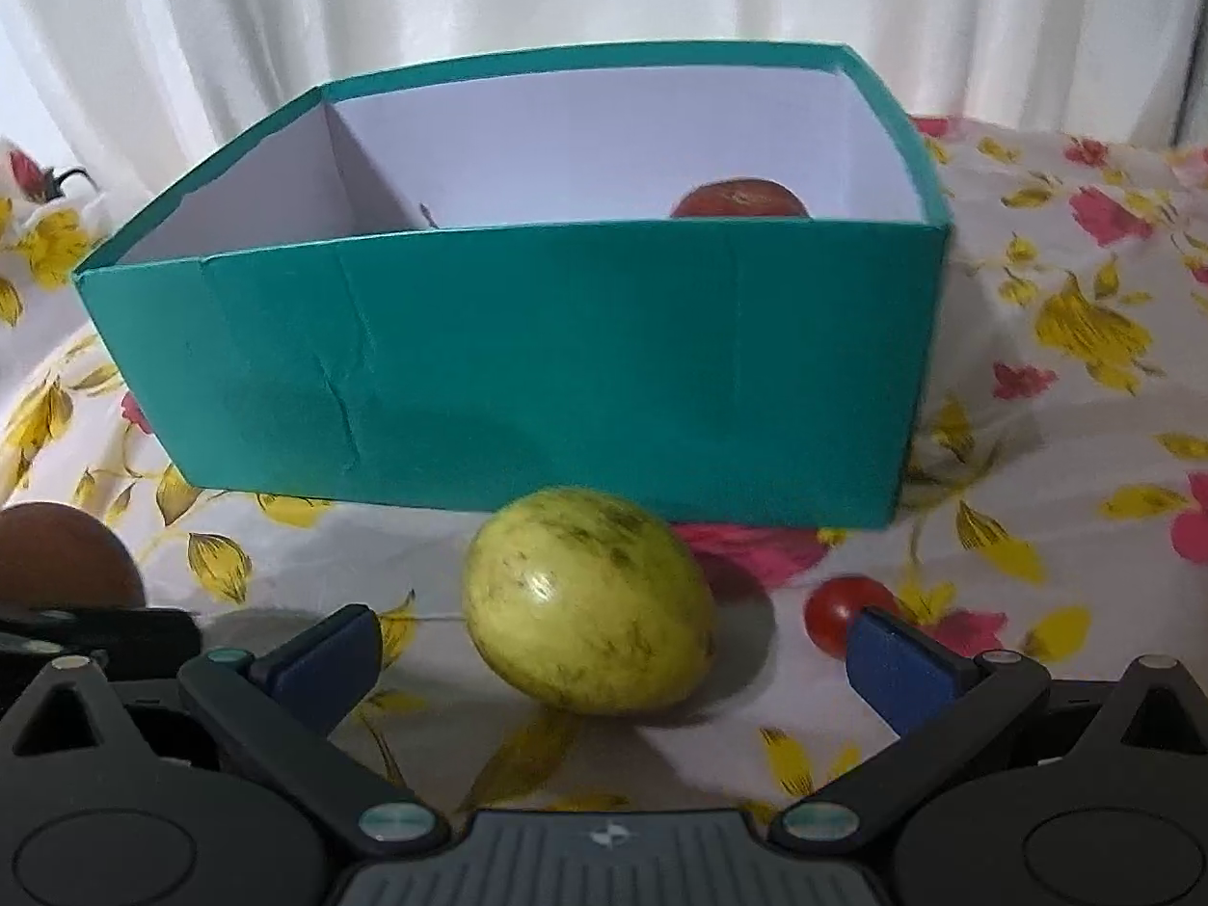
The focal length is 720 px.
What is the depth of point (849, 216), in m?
0.323
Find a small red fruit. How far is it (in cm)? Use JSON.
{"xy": [832, 608], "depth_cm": 18.7}
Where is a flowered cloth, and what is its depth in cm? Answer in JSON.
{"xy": [1142, 456], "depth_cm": 22.9}
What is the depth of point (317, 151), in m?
0.353
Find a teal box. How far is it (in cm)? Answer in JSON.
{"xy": [431, 286], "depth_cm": 18.0}
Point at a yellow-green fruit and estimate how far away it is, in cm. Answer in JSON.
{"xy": [586, 603], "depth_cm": 15.5}
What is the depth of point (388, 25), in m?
0.428
